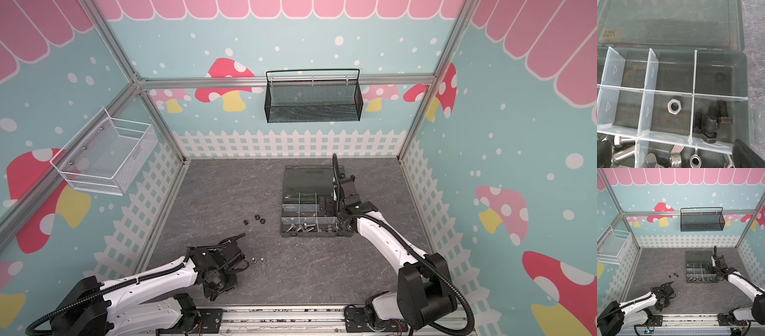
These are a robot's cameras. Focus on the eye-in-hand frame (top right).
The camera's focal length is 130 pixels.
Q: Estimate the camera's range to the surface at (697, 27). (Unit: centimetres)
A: approx. 26.3 cm
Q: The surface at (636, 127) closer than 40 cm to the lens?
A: yes
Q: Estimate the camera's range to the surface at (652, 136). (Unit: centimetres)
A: approx. 19.0 cm
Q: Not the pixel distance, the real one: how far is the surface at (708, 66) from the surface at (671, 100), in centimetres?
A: approx. 9.2 cm
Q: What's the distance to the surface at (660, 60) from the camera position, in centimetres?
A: approx. 24.8 cm
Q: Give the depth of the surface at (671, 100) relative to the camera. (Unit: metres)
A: approx. 0.225 m
